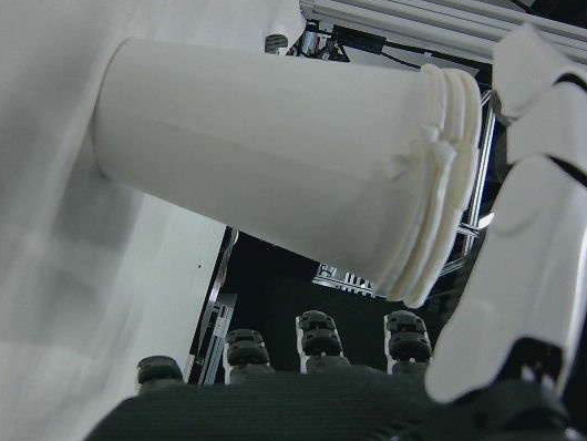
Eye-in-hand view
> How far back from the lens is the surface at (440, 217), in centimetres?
15.2
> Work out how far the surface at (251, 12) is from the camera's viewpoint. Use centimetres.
39.0
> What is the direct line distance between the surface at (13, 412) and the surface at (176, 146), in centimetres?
9.9
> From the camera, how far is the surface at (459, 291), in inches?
3.5
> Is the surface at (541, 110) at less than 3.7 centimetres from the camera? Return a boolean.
False
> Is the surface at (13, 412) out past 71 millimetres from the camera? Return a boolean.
True
